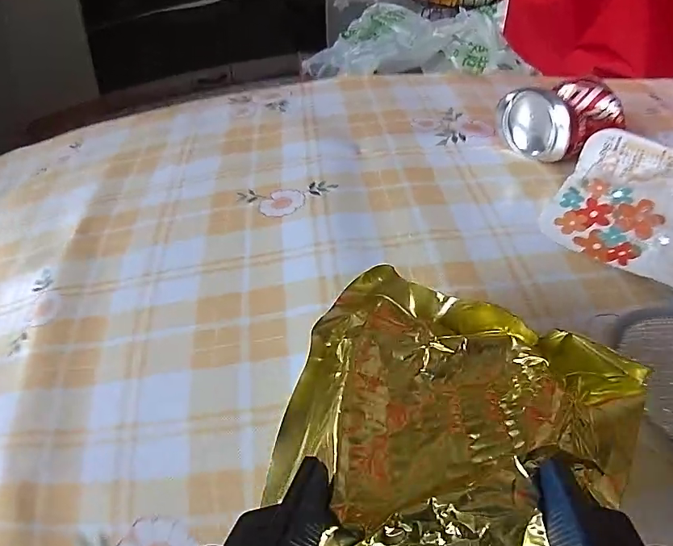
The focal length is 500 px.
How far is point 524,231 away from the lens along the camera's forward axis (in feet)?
0.95

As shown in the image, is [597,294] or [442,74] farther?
[442,74]

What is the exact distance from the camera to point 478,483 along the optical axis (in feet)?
0.36

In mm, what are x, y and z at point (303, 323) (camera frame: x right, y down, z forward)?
(-17, 25, 248)

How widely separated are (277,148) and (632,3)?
43.4cm

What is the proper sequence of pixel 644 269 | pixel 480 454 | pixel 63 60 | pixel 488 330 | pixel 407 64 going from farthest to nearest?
pixel 63 60
pixel 407 64
pixel 644 269
pixel 488 330
pixel 480 454

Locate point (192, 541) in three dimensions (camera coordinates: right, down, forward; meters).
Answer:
(-0.062, 0.102, 0.170)

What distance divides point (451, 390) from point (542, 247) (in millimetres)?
178

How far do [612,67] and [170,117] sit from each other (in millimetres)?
519

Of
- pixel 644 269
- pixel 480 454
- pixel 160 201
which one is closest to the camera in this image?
pixel 480 454

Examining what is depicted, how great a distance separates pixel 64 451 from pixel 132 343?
0.225ft

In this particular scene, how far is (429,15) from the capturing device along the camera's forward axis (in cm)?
112.0

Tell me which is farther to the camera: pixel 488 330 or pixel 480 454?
pixel 488 330

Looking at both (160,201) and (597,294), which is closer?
(597,294)

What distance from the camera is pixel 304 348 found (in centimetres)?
23.6

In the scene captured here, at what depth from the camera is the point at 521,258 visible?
0.893 ft

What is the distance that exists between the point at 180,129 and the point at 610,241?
0.37m

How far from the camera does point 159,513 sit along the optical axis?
0.589 ft

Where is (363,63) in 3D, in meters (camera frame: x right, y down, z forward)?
(0.045, -0.487, 1.081)

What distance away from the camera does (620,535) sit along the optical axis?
0.232 feet

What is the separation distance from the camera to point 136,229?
32.5cm

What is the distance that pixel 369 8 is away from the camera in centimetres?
117.2

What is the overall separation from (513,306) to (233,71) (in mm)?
1821
